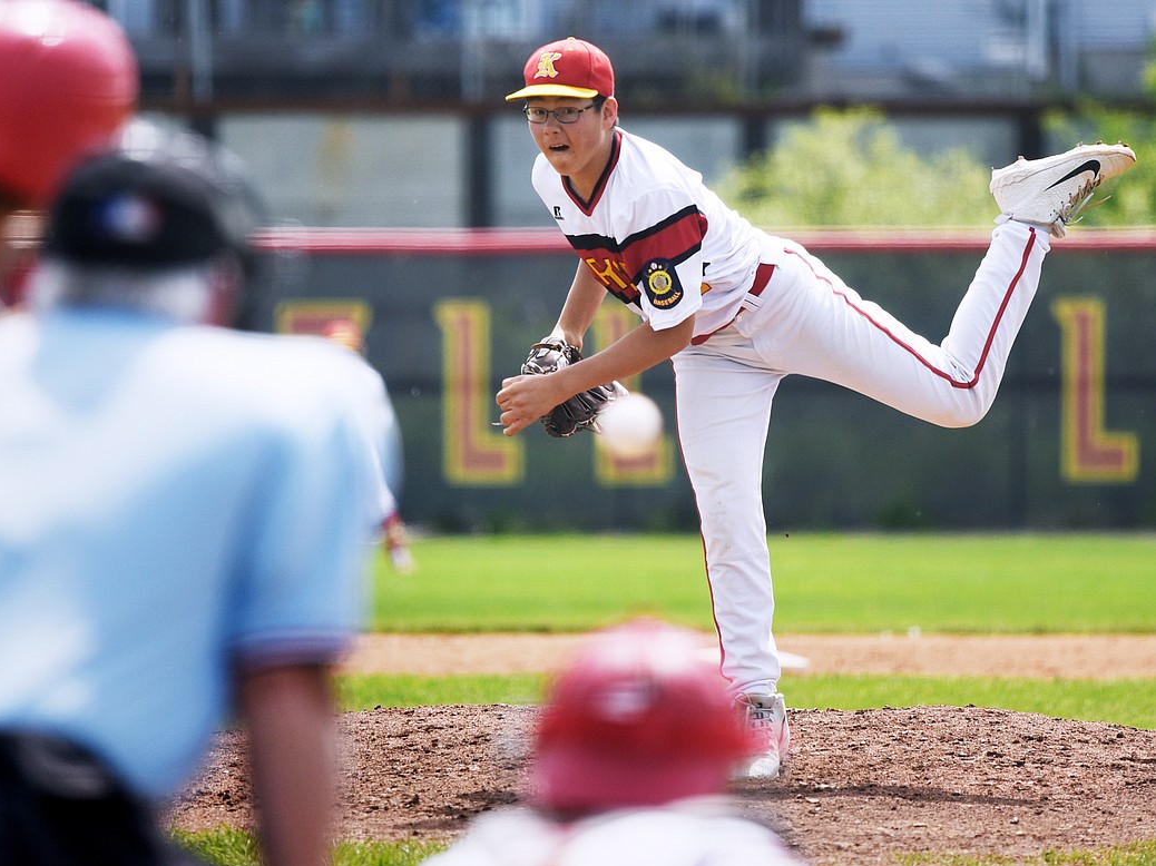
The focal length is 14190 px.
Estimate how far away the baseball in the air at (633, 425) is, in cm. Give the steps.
Edge pixels: (595, 425), (663, 425)
True size: about 12.3 cm
Size in the image = 663 - 595 = 68 px
Depth = focal length * true size / size in the image = 14190 * 12.3 / 68 = 2566.7 cm
